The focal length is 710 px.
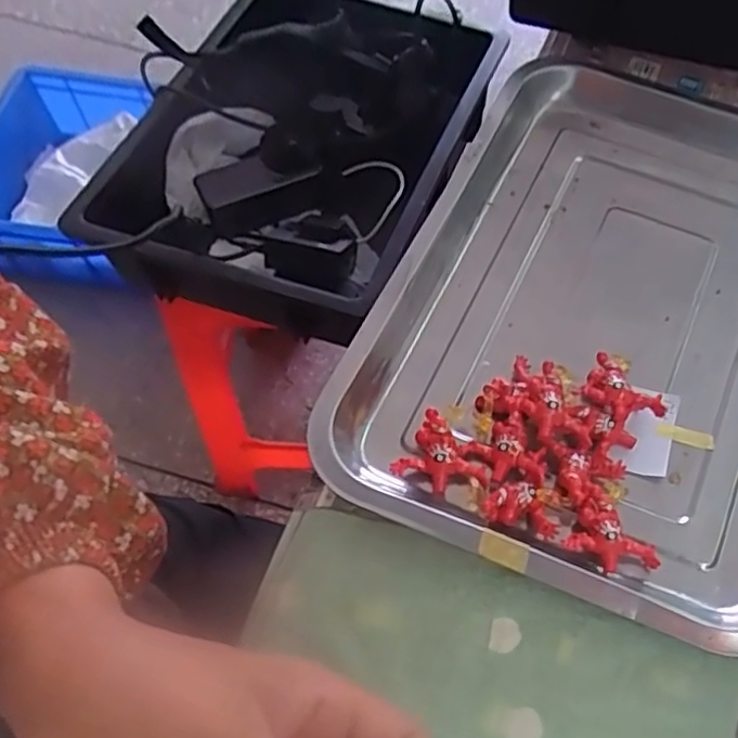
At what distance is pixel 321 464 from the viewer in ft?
1.16

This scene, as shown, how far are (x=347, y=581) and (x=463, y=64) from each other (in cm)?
68.2

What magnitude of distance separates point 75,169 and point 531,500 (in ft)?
4.34

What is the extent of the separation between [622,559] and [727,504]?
67 millimetres

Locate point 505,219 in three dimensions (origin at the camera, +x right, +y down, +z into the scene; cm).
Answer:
(9.2, -9.2, 46.1)

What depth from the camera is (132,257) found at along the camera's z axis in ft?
2.42

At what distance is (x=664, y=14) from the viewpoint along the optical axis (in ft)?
1.72

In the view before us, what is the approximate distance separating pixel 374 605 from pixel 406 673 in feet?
0.12

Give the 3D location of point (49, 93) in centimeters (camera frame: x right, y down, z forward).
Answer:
(-59.8, -51.6, 159.6)

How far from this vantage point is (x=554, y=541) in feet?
1.09

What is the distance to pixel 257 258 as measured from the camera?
0.77 m

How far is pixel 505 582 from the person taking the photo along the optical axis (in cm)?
33.2

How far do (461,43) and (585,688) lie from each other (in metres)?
0.76

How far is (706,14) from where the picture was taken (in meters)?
0.51

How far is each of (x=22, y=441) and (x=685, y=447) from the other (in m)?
0.31

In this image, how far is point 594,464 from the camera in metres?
0.35

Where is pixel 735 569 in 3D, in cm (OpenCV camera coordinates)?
(18.5, 10.1, 32.0)

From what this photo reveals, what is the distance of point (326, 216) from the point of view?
803 millimetres
